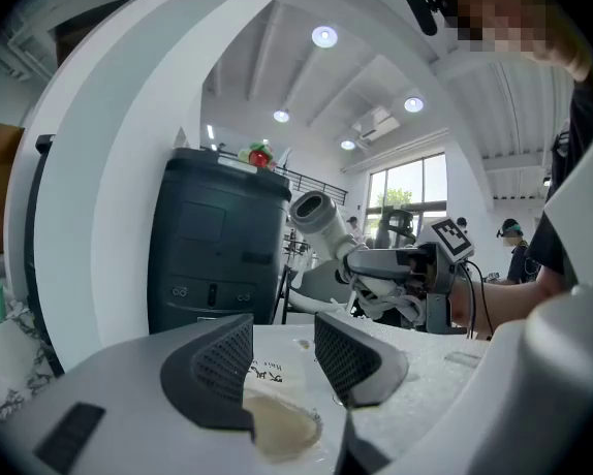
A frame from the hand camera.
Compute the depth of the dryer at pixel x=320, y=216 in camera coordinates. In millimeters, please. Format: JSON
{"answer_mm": 216}
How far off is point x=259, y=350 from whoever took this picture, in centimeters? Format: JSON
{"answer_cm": 36.1}
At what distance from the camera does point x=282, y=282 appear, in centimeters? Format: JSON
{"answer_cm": 94.3}
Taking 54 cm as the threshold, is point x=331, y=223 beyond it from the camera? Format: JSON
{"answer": false}
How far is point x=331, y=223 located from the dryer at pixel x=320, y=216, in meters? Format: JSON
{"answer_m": 0.019}
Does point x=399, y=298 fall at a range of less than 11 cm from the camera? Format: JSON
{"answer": false}
